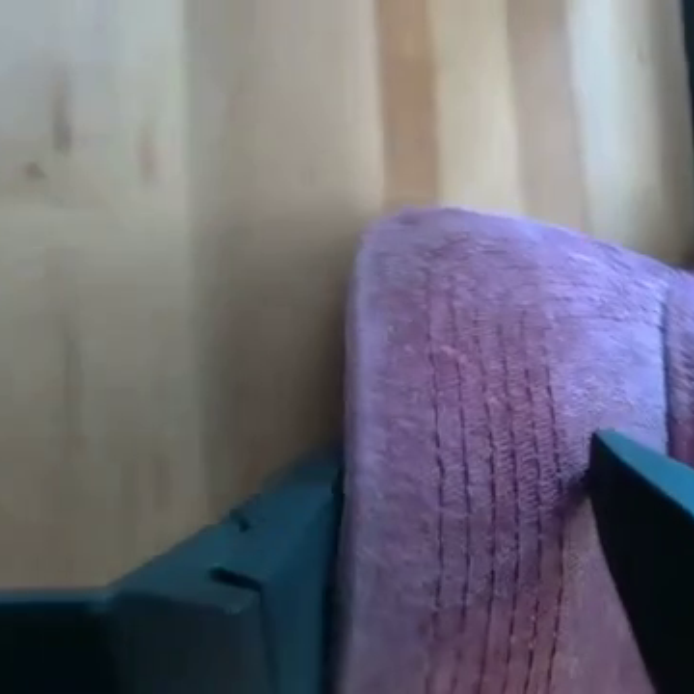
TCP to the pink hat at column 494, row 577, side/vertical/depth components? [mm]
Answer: Go 1 millimeter right, 12 millimeters down and 16 millimeters back.
